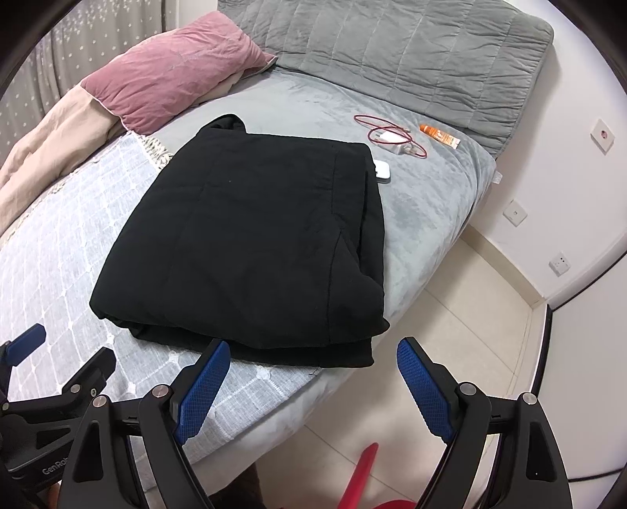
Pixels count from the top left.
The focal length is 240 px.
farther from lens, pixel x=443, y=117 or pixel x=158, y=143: pixel x=443, y=117
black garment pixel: x=250, y=243
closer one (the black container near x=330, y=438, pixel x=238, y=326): No black container in view
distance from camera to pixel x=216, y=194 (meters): 0.271
